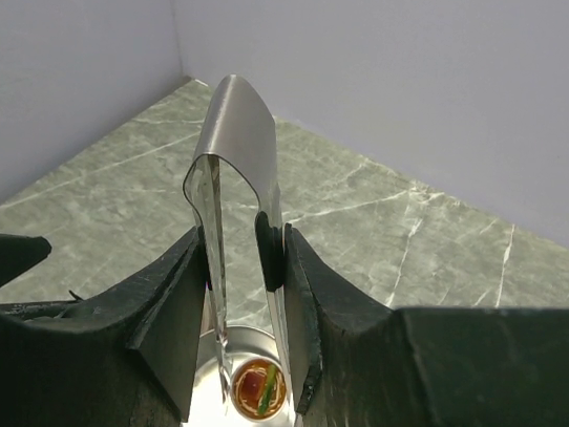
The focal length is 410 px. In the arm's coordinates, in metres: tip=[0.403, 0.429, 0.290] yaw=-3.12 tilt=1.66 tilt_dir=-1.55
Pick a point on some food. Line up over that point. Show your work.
Food: pixel (258, 384)
Where the gripper would land: (265, 401)
Gap right in the picture ≈ -0.005 m
Gap up in the picture ≈ 0.012 m
Picture right, in the arm's axes = (cos(yaw), sin(yaw)) = (cos(-3.12), sin(-3.12)) = (-1.000, -0.022)
Picture up, in the arm's axes = (-sin(yaw), cos(yaw)) = (0.022, -1.000)
Move = gap right × picture right + gap up × picture up = -0.005 × (-1.000, -0.022) + 0.012 × (0.022, -1.000) = (0.005, -0.012) m
New position = tip + move = (0.403, 0.429) + (0.005, -0.012) = (0.408, 0.417) m
Distance to move = √(0.005² + (-0.012)²) = 0.013 m
Lined up before moving (within 0.02 m)? 0.013 < 0.02, so yes
